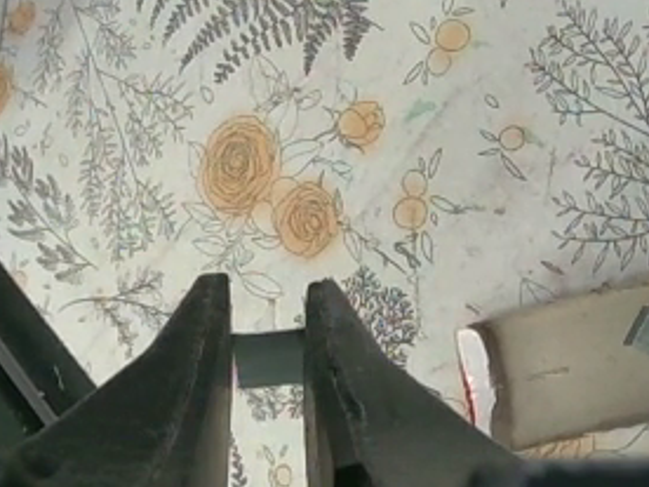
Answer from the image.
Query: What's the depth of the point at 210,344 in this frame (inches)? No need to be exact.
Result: 4 inches
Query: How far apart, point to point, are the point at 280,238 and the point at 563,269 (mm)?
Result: 107 millimetres
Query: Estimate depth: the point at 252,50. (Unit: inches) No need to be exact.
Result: 14 inches
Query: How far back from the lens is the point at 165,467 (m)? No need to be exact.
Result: 0.07 metres
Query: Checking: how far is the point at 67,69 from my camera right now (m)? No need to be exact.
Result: 0.42 metres
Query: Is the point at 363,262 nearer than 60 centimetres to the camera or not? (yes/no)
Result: yes
